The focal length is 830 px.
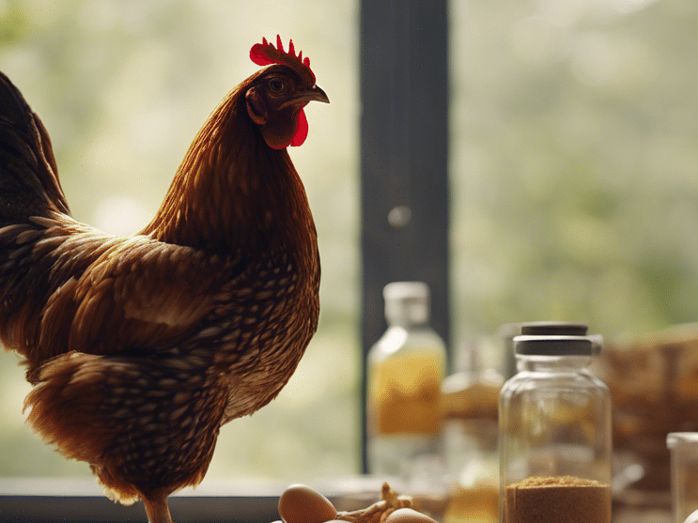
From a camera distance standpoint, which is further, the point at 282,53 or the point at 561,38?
the point at 561,38

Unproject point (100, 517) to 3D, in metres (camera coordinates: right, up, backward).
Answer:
(-0.42, -0.44, -1.43)

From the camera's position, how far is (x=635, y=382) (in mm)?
1335

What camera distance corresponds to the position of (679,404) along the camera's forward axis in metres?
1.32

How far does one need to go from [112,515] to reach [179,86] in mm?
789

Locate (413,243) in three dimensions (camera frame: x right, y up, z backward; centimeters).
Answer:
(12, 3, -152)

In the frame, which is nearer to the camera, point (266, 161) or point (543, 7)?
point (266, 161)

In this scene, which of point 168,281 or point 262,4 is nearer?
point 168,281

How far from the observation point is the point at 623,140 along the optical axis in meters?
1.63

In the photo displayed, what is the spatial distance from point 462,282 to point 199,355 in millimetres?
837

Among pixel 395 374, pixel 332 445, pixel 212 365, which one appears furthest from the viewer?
pixel 332 445

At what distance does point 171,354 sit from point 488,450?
0.66m

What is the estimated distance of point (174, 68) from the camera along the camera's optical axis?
1.61 m

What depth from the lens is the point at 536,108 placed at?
1633 millimetres

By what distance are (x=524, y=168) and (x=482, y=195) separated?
11 cm

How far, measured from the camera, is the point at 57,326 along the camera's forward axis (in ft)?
2.84

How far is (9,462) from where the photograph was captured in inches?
63.5

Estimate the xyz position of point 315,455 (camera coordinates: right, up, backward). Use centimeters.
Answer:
(-6, -37, -156)

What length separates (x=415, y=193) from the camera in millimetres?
1528

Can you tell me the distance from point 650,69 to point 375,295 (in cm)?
71

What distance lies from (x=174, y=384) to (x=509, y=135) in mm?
1023

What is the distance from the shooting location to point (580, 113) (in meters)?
1.64

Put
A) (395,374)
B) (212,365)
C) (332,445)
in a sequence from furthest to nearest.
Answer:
1. (332,445)
2. (395,374)
3. (212,365)
